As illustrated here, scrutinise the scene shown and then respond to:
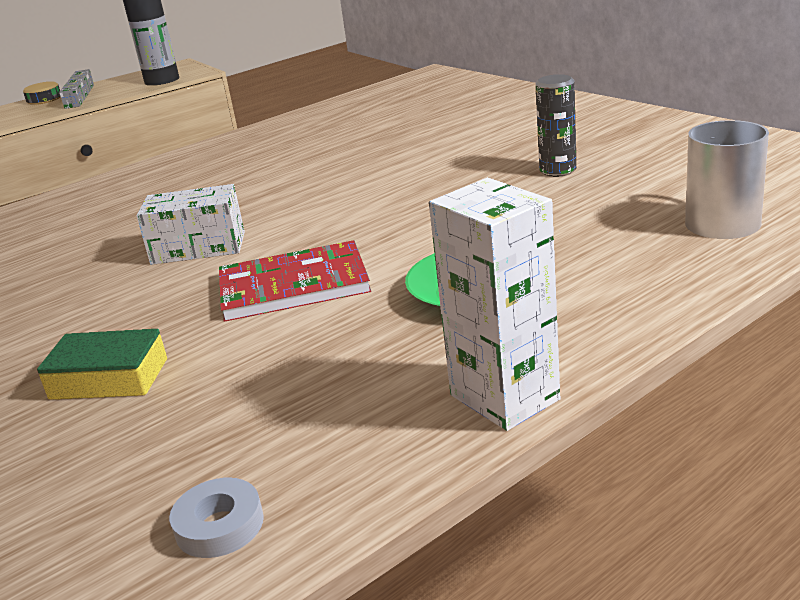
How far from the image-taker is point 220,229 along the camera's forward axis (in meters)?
1.15

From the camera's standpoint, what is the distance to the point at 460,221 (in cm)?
71.0

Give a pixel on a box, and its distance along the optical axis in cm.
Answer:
(498, 299), 71.1 cm

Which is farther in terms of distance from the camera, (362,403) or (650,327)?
(650,327)

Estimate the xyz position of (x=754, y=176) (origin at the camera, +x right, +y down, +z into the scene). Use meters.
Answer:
(0.400, -0.139, 1.004)

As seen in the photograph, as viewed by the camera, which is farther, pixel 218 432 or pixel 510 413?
pixel 218 432

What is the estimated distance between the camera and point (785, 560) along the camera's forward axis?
171.2cm

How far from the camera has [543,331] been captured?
75.8 cm

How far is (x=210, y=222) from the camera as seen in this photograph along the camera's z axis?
1.14m

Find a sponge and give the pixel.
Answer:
(103, 364)

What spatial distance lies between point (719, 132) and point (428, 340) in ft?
1.47

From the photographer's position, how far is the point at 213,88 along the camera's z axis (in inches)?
87.80

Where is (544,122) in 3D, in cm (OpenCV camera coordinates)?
(20.0, -24.5, 123.0)

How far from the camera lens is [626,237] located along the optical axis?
107.2cm

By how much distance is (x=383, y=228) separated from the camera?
1182 millimetres

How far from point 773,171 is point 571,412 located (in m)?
0.60

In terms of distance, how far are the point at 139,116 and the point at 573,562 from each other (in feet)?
4.67

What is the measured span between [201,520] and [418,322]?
0.34 metres

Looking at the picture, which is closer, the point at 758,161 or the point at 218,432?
the point at 218,432
